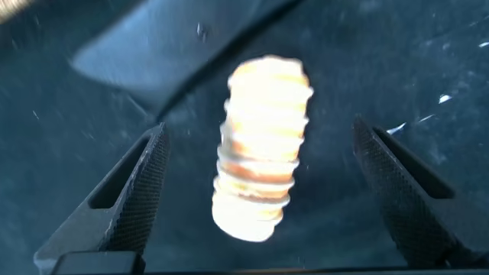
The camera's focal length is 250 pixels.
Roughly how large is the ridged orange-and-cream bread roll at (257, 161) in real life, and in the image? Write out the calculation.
Physical size ≈ 13.8 cm
Edge pixels: (245, 240), (275, 56)
Size in the image = √((275 - 245)² + (240 - 56)²) = 186 px
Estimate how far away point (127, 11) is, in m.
0.191
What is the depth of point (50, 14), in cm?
19.4
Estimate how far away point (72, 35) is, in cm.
19.8
